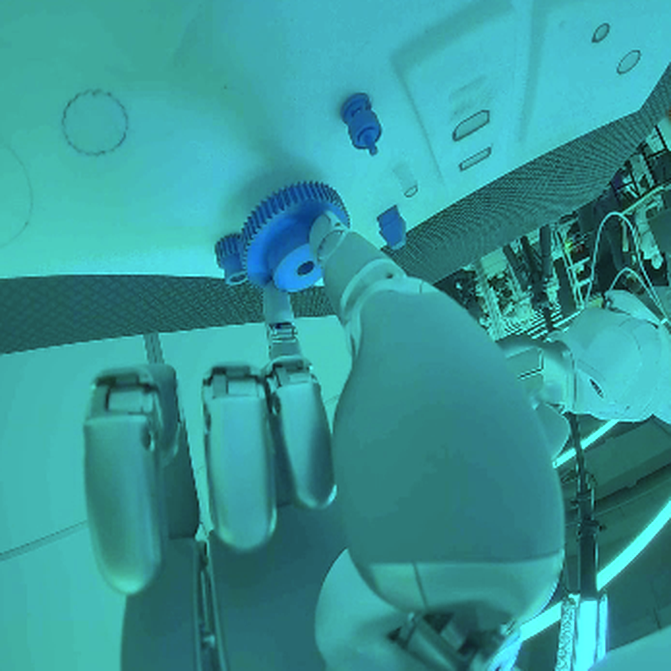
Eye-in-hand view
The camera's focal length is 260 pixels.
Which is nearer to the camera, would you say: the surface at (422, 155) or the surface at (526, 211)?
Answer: The surface at (422, 155).
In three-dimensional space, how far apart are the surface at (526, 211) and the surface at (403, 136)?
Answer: 0.328 metres.
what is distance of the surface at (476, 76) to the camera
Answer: 0.086 metres.
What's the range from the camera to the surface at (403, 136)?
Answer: 0.125 metres.
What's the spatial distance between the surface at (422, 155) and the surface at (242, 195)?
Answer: 0.110 metres.
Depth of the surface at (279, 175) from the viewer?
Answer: 0.124 metres.
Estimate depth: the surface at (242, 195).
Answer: 0.126 metres.
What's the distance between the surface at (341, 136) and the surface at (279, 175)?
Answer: 0.035 metres.
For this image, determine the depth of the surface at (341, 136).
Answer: 0.114 metres.
